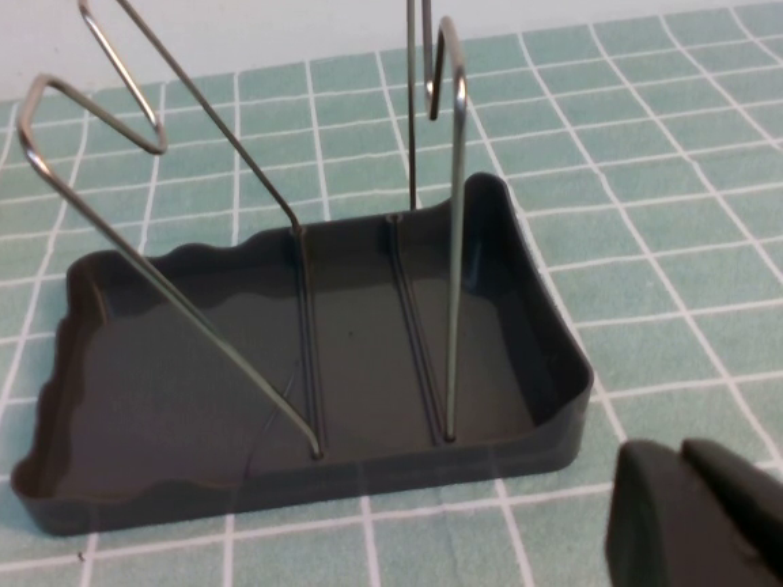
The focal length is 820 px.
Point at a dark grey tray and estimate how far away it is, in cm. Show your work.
Pixel: (186, 398)
Edges: (46, 385), (560, 316)
Size in the image = √((560 - 46)² + (385 - 316)²) = 519 px
Physical size ≈ 21.0 cm
Distance = focal length × physical size / size in the image = 820 × 21.0 / 519 = 33.2 cm
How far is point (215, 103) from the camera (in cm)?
54.3
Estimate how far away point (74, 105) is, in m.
0.553
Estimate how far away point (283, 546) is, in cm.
29.0
